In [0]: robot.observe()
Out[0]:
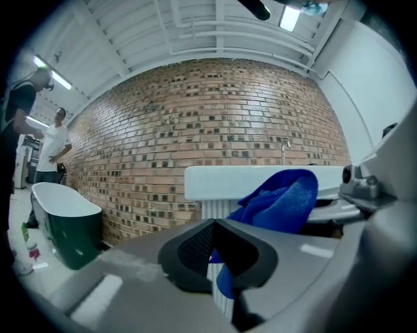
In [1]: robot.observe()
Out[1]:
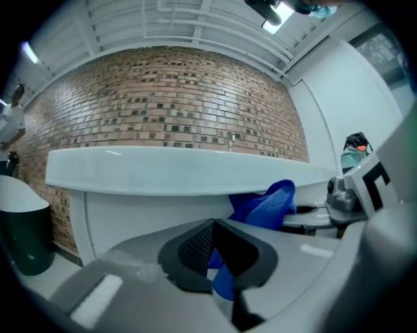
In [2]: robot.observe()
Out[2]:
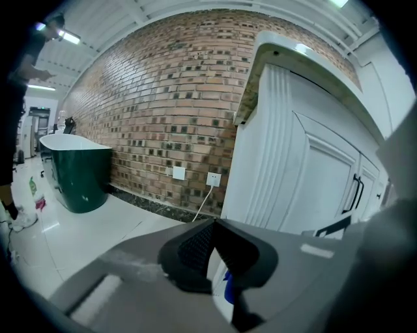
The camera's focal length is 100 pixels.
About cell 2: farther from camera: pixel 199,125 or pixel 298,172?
Pixel 199,125.
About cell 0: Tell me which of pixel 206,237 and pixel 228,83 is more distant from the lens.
Pixel 228,83.
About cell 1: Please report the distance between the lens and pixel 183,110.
~61.8 cm.
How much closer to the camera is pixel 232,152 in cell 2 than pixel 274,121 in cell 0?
9.4 cm.
